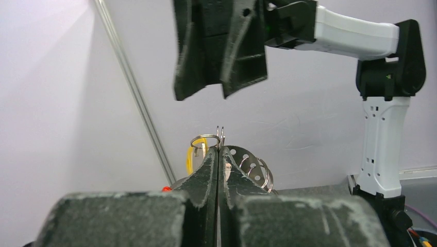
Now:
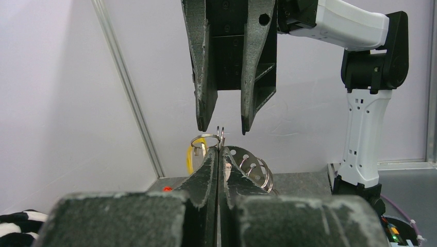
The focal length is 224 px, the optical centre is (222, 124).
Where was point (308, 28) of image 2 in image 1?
[309, 43]
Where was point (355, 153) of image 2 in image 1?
[372, 161]
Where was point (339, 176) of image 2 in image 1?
[358, 185]
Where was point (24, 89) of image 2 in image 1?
[50, 119]
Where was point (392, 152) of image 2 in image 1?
[416, 159]
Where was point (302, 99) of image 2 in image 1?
[314, 111]
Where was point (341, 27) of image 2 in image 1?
[342, 39]
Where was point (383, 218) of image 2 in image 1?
[413, 231]
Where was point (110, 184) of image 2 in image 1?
hidden
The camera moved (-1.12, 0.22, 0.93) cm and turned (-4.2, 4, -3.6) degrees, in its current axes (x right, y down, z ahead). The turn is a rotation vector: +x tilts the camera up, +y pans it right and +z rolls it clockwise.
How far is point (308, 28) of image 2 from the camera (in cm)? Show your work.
In image 1: (309, 43)
Lens distortion: small
Corrected for the turn = (309, 43) rotated by (4.2, -4, 3.6) degrees = (299, 31)
Disparity in x = 299 - 308 = -9 px, too small to triangulate
Estimated depth ≈ 30.5 cm
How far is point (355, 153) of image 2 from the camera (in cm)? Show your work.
In image 1: (372, 161)
Lens distortion: small
Corrected for the turn = (372, 161) rotated by (4.2, -4, 3.6) degrees = (347, 151)
Disparity in x = 347 - 355 = -8 px, too small to triangulate
Estimated depth ≈ 44.7 cm
